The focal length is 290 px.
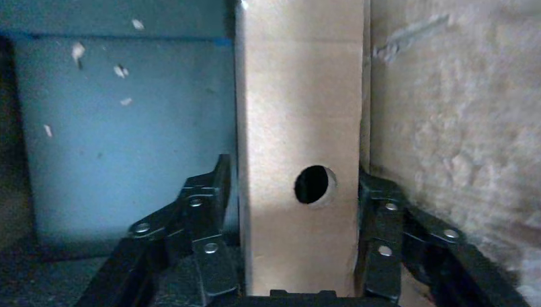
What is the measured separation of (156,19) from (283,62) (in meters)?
0.154

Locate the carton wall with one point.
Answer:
(454, 93)

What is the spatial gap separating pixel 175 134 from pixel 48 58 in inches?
4.22

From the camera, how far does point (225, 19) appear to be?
231 millimetres

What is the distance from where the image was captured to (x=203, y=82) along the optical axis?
24.7 centimetres

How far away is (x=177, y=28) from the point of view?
226mm

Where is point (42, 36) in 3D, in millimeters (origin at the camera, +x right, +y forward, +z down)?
(-167, 214, -85)

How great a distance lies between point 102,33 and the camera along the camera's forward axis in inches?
8.50

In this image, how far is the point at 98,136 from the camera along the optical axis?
0.237 metres

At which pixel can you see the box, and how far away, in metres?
(298, 93), 0.117 metres

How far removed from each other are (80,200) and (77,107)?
0.076 meters

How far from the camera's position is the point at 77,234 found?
24.3 cm

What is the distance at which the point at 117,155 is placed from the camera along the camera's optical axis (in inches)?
9.52

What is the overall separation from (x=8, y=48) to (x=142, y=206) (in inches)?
5.92

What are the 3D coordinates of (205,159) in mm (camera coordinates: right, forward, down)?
(-57, 257, 6)

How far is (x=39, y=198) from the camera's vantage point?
9.20 inches
